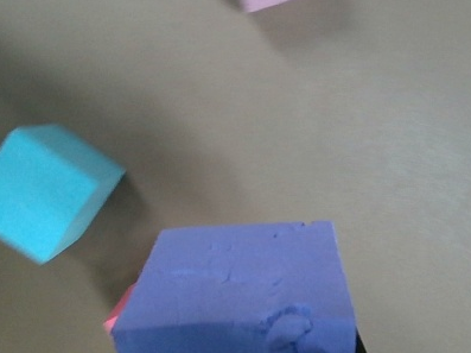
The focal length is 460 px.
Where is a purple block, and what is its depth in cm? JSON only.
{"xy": [234, 333], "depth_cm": 11.1}
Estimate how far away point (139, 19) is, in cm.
31.8
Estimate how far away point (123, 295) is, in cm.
31.7
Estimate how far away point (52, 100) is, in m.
0.32
